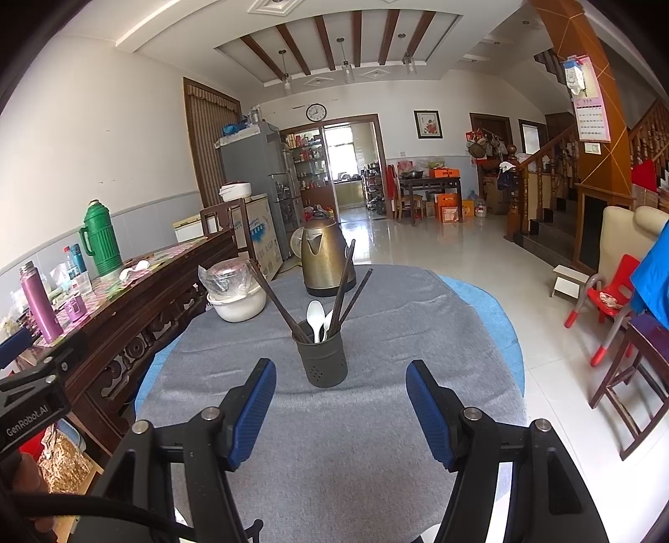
Q1. What depth would a depth sensor at the camera report for the kettle at (324, 260)?
A1. Around 68.2 cm

Q2. Need to know how much deeper the point at (478, 142) is than the utensil holder at (323, 362).
A2. Around 317.5 cm

Q3. What's the camera's distance to the point at (508, 399)?
A3. Around 29.4 cm

Q4. what's the gap in depth from the point at (431, 359) to the point at (342, 203)
A4. Around 426.0 cm

Q5. How much distance separates the camera from the point at (257, 295)?
A5. Around 65.0 cm

Q6. which is deeper the point at (506, 376) or the point at (270, 193)
A6. The point at (270, 193)

Q7. how far is the kettle at (324, 260) from the utensil holder at (323, 362) in real life
A7. Around 35.1 cm

